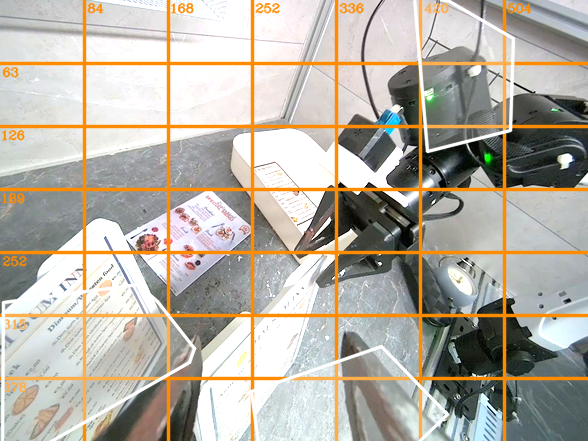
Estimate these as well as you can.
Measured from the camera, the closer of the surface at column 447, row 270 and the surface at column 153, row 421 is the surface at column 153, row 421.
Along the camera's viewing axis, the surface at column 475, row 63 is 21.5 cm out.
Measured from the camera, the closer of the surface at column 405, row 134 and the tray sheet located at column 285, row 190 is the surface at column 405, row 134.
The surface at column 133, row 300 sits 24.7 cm from the camera.
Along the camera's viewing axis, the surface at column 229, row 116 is 73.0 cm out.
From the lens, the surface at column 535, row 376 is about 56.9 cm away.
